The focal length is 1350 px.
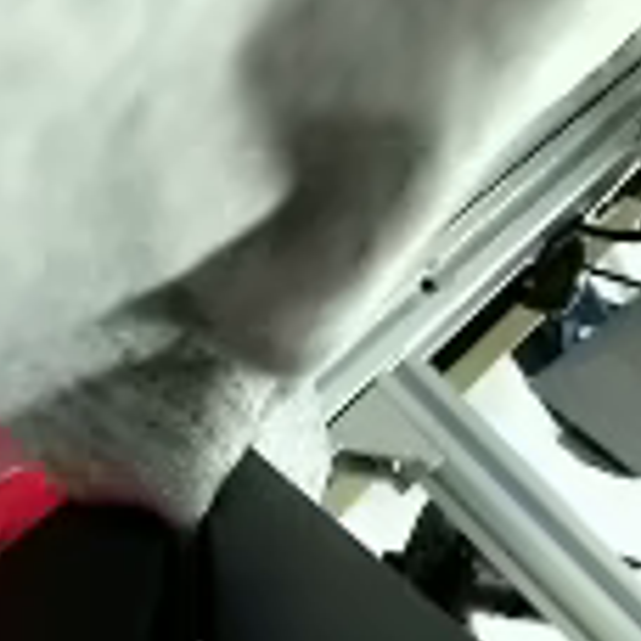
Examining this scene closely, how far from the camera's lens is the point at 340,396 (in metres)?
0.384

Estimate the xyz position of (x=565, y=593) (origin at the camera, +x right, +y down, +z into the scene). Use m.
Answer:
(0.068, 0.077, 0.394)

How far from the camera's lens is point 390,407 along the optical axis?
0.390 meters

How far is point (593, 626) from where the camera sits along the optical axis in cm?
39.3

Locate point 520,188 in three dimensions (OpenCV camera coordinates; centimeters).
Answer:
(6.6, -4.4, 45.9)

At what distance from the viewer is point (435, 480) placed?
0.394 meters

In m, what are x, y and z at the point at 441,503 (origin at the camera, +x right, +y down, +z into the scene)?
(0.034, 0.052, 0.396)

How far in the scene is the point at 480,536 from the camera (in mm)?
400

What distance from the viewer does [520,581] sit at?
400mm

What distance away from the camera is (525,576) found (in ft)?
1.307

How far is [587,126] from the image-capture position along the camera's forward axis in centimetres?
48.7

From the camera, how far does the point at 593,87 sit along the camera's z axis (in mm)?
486
